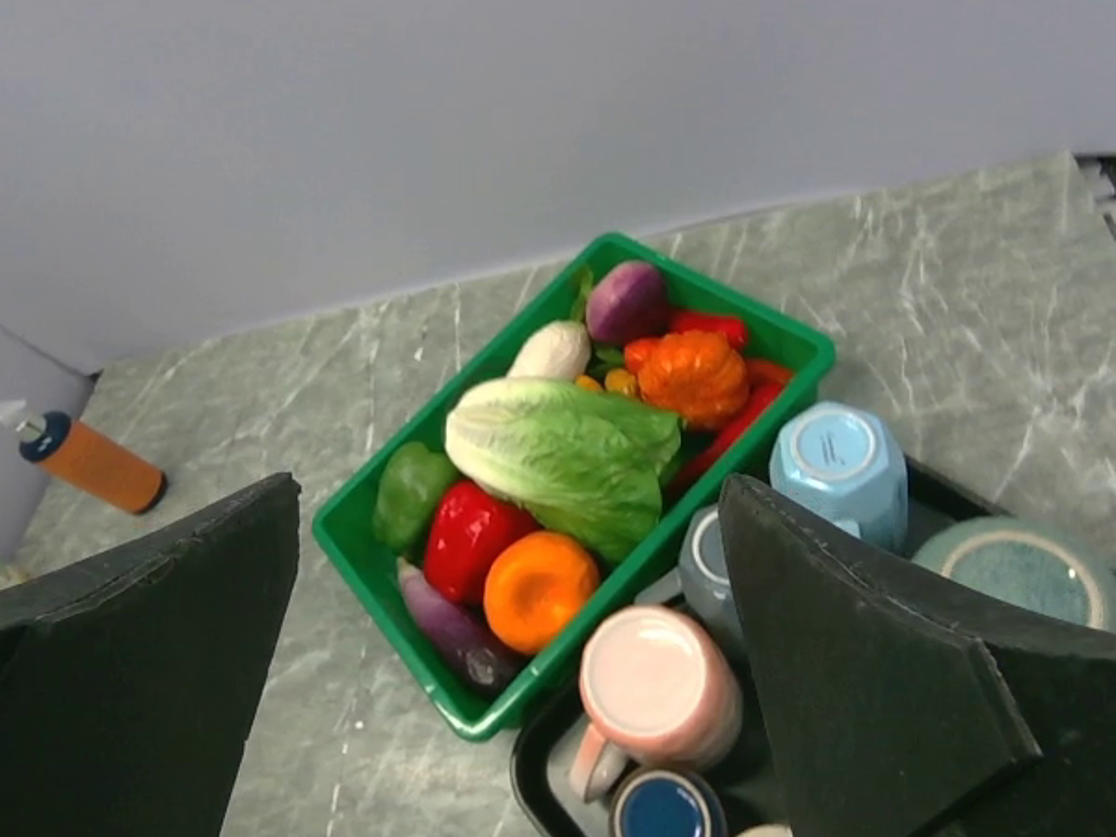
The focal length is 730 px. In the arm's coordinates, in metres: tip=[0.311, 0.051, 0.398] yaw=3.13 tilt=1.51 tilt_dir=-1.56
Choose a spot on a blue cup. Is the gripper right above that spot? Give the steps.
Blue cup: pixel (666, 810)
Spot straight below the gripper: (775, 783)
Gap right in the image ≈ -0.048 m
Gap up in the image ≈ -0.021 m
Image right, in the arm's axes = (cos(yaw), sin(yaw)) = (cos(3.13), sin(3.13)) = (-1.000, 0.012)
Image up, in the arm's axes = (-sin(yaw), cos(yaw)) = (-0.012, -1.000)
Move = gap right × image right + gap up × image up = -0.048 × (-1.000, 0.012) + (-0.021) × (-0.012, -1.000) = (0.048, 0.020) m
Goal = tip + move = (0.311, 0.051) + (0.048, 0.020) = (0.359, 0.071) m
Length of the move = √(0.048² + 0.020²) = 0.052 m
Lined up (within 0.02 m)? 0.052 ≥ 0.02, so no
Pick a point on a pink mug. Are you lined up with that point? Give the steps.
Pink mug: pixel (659, 689)
Spot straight below the gripper: (775, 783)
Gap right in the image ≈ -0.043 m
Gap up in the image ≈ 0.037 m
Image right, in the arm's axes = (cos(yaw), sin(yaw)) = (cos(3.13), sin(3.13)) = (-1.000, 0.012)
Image up, in the arm's axes = (-sin(yaw), cos(yaw)) = (-0.012, -1.000)
Move = gap right × image right + gap up × image up = -0.043 × (-1.000, 0.012) + 0.037 × (-0.012, -1.000) = (0.043, -0.038) m
Goal = tip + move = (0.311, 0.051) + (0.043, -0.038) = (0.354, 0.013) m
Length of the move = √(0.043² + (-0.038)²) = 0.057 m
Lined up (within 0.02 m)? 0.057 ≥ 0.02, so no
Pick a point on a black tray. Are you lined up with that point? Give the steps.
Black tray: pixel (571, 824)
Spot straight below the gripper: (775, 783)
Gap right in the image ≈ -0.129 m
Gap up in the image ≈ -0.017 m
Image right, in the arm's axes = (cos(yaw), sin(yaw)) = (cos(3.13), sin(3.13)) = (-1.000, 0.012)
Image up, in the arm's axes = (-sin(yaw), cos(yaw)) = (-0.012, -1.000)
Move = gap right × image right + gap up × image up = -0.129 × (-1.000, 0.012) + (-0.017) × (-0.012, -1.000) = (0.129, 0.015) m
Goal = tip + move = (0.311, 0.051) + (0.129, 0.015) = (0.440, 0.066) m
Length of the move = √(0.129² + 0.015²) = 0.130 m
Lined up (within 0.02 m)? 0.130 ≥ 0.02, so no
